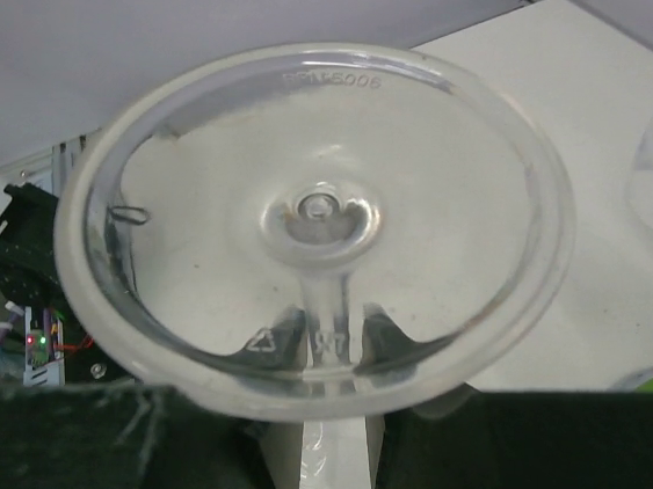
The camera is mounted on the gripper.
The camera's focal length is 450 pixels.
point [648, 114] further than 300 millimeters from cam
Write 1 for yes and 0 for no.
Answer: 1
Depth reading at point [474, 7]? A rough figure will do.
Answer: Close to 749 millimeters.
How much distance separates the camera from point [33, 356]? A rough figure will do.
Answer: 462 millimeters, roughly.
